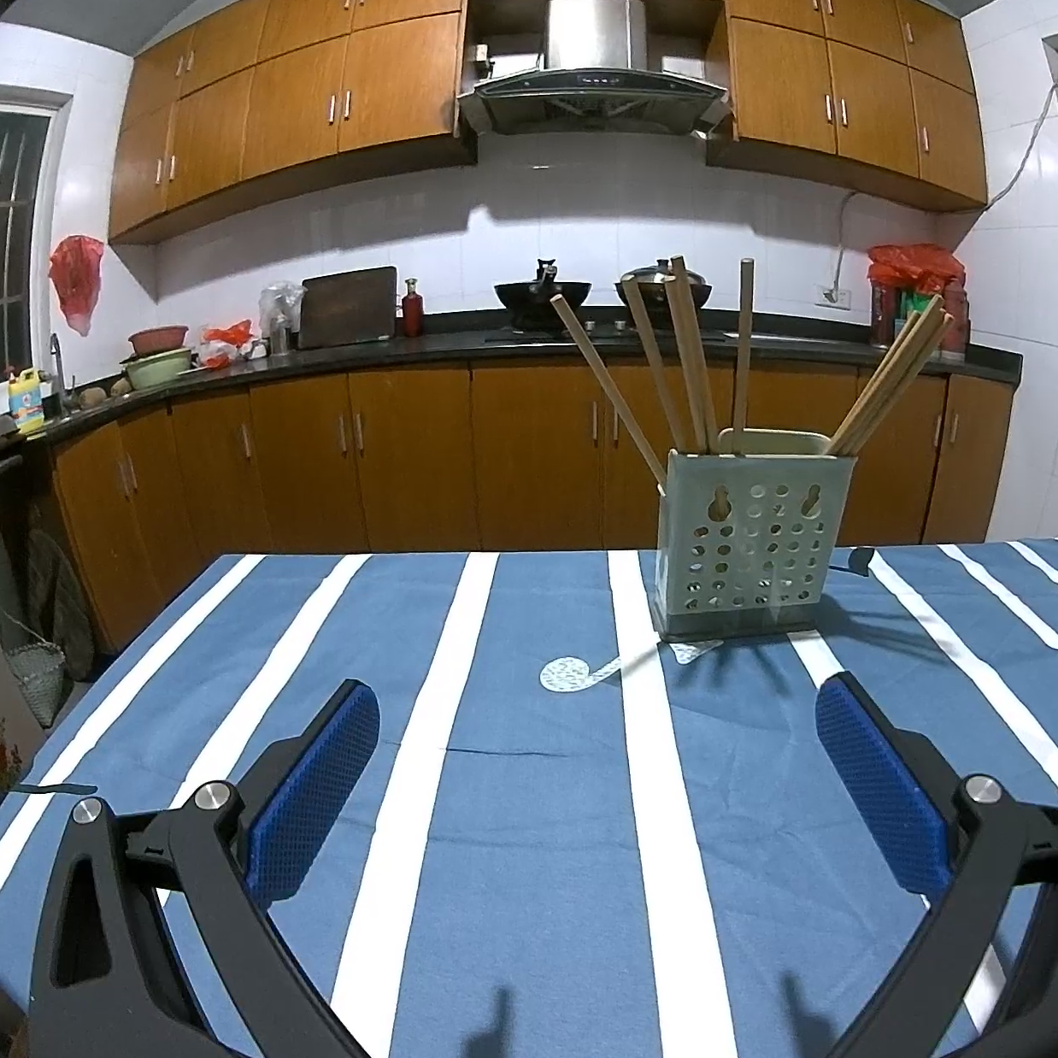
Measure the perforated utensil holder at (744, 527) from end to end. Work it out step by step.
True span ~ 15.5 cm
Edges: (746, 634), (761, 430)
Span in the image = sqrt((761 - 746)**2 + (634 - 430)**2) = 205 px
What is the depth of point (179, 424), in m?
1.385
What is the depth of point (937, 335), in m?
0.267
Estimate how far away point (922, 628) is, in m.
0.385
